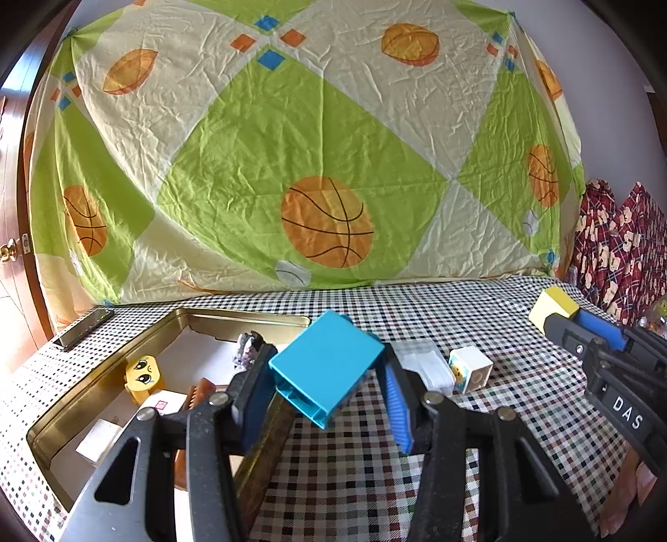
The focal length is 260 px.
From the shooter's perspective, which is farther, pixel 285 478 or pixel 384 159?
pixel 384 159

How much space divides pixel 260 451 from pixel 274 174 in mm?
375

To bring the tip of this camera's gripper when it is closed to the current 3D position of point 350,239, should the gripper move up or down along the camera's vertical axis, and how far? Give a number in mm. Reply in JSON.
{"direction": "up", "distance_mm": 111}

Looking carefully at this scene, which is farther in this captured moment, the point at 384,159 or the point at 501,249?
the point at 501,249

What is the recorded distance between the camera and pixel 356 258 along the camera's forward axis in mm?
443

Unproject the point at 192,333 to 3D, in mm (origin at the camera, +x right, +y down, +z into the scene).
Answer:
(-187, 68, 319)

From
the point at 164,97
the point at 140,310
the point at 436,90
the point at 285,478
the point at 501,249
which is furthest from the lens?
the point at 501,249

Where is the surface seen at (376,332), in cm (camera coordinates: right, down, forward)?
(6.8, 6.5, 33.9)

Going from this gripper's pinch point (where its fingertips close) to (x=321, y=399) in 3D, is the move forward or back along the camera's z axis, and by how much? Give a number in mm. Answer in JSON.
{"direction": "back", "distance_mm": 45}

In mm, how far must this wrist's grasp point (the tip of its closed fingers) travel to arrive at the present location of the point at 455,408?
75

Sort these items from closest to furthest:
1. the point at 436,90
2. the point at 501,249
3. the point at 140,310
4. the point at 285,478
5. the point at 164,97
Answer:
1. the point at 285,478
2. the point at 164,97
3. the point at 436,90
4. the point at 140,310
5. the point at 501,249

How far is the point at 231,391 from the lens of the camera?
0.265ft

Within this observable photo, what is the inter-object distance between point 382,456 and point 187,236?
445mm

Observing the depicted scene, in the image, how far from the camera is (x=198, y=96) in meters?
0.31

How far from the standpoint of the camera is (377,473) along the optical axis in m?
0.14

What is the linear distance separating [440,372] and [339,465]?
0.13m

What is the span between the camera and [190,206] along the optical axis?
381mm

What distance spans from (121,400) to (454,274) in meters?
0.58

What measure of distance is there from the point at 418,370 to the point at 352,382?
0.16 meters

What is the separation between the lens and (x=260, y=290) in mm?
478

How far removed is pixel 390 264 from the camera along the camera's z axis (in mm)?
457

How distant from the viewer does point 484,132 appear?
37.7cm

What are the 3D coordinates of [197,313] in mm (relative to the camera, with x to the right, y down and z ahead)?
(-174, 38, 313)

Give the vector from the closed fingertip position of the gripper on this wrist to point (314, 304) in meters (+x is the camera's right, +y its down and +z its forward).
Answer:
(-0.020, -0.003, 0.294)

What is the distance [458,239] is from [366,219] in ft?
0.65

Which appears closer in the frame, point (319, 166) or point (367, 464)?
point (367, 464)

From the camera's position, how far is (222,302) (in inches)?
17.47
